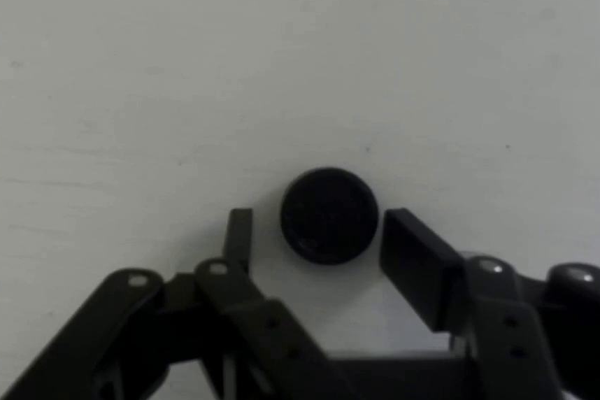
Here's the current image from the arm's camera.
| distance camera to the white counter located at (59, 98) | 16.8 cm |
| the black game disc width estimate | 3.2 cm |
